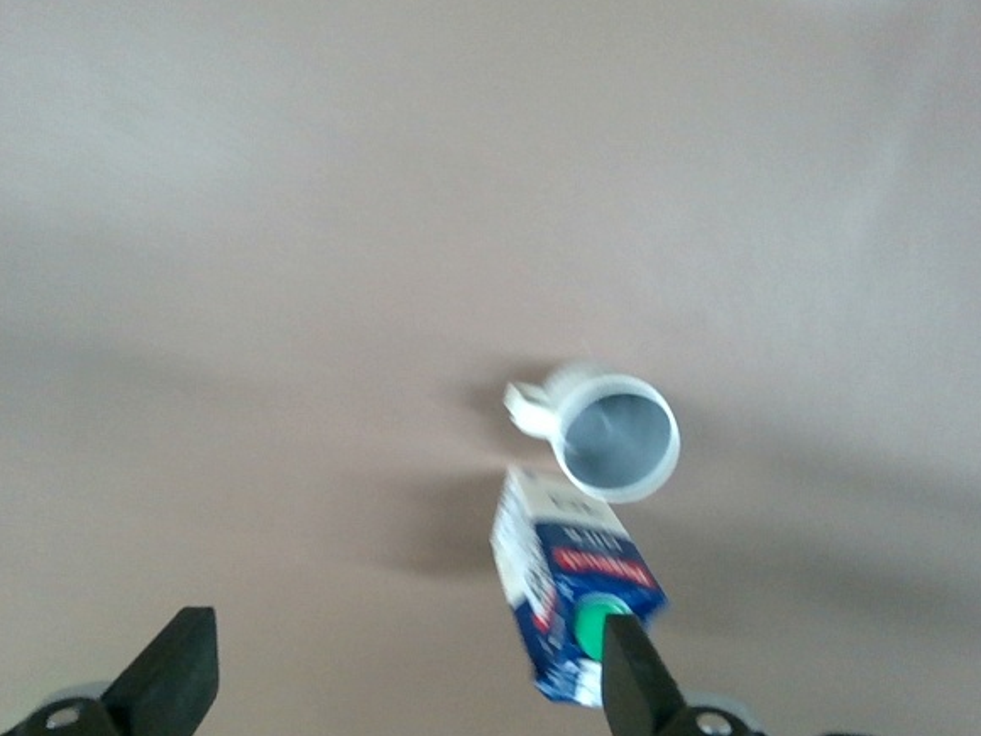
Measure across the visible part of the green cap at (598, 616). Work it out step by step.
True span ≈ 3.2 cm
Opposite edges: (579, 646), (612, 596)
Span in the image = sqrt((612 - 579)^2 + (646 - 596)^2) = 60 px
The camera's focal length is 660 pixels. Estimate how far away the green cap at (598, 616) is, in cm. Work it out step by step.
Depth = focal length * true span / span in the image = 660 * 3.2 / 60 = 35.2 cm
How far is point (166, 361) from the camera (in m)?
0.521
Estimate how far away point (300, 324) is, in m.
0.515
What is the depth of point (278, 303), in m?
0.512
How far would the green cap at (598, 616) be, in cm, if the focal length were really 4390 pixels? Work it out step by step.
Depth = focal length * true span / span in the image = 4390 * 3.2 / 60 = 234.1 cm
